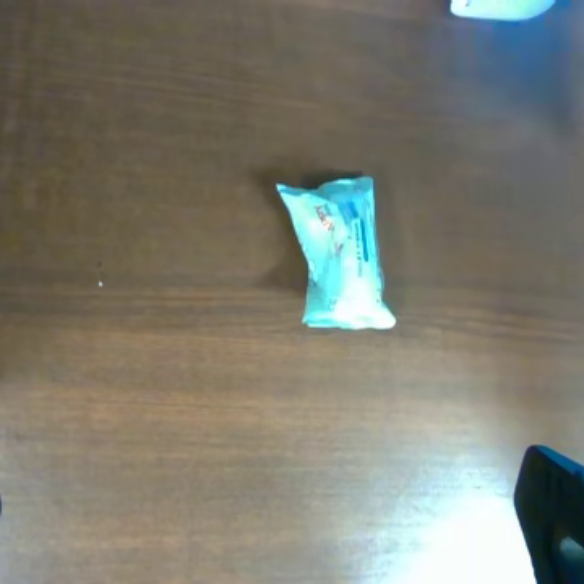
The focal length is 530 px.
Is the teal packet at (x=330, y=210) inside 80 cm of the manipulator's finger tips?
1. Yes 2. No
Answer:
1
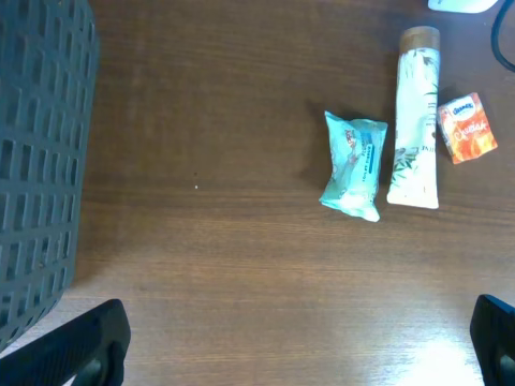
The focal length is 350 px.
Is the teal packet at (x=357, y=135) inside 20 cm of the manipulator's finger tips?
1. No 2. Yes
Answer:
1
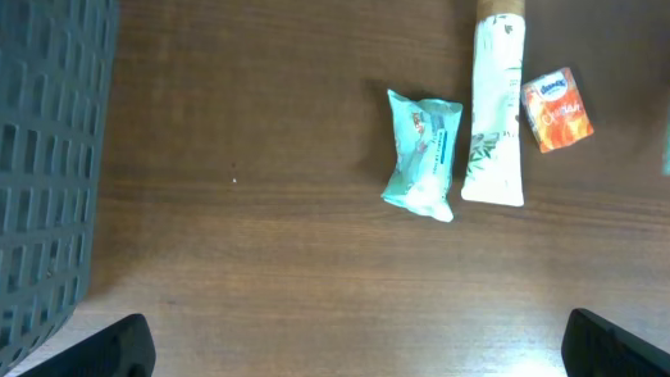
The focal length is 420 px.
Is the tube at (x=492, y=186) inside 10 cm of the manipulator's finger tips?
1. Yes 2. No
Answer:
2
